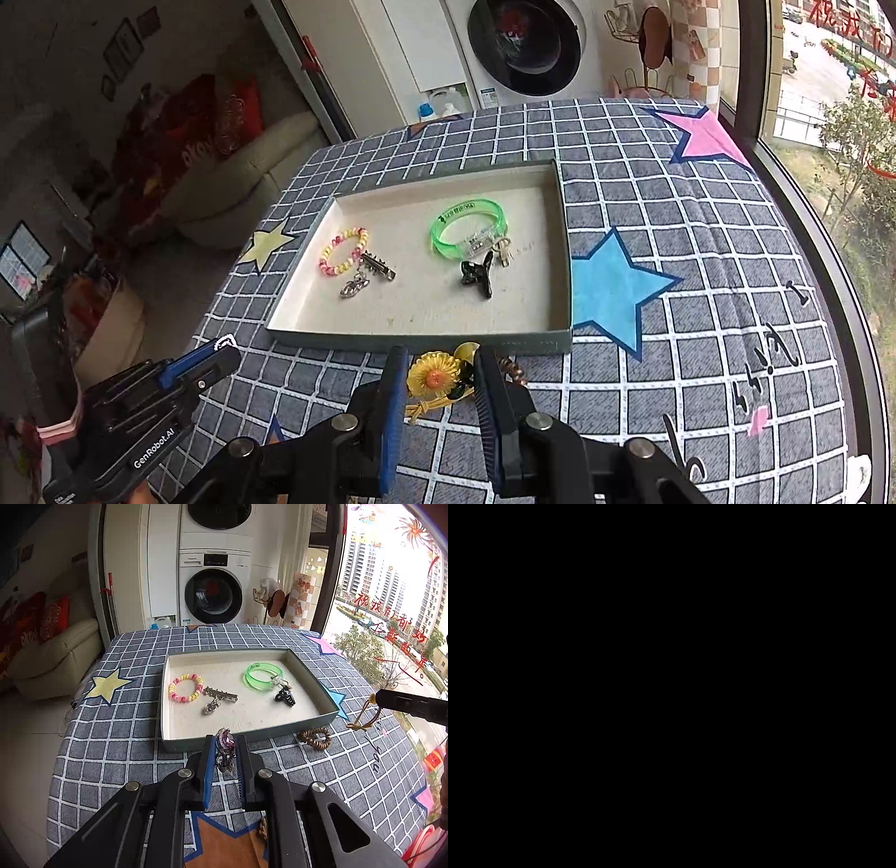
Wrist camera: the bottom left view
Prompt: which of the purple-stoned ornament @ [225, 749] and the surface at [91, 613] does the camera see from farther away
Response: surface at [91, 613]

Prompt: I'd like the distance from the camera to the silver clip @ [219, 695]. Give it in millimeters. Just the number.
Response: 301

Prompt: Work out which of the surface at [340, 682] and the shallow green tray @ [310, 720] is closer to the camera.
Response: shallow green tray @ [310, 720]

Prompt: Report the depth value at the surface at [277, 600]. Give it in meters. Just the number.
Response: 1.162

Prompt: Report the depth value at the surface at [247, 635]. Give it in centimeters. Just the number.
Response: 50.9

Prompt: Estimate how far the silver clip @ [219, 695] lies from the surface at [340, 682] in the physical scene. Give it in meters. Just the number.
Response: 0.317

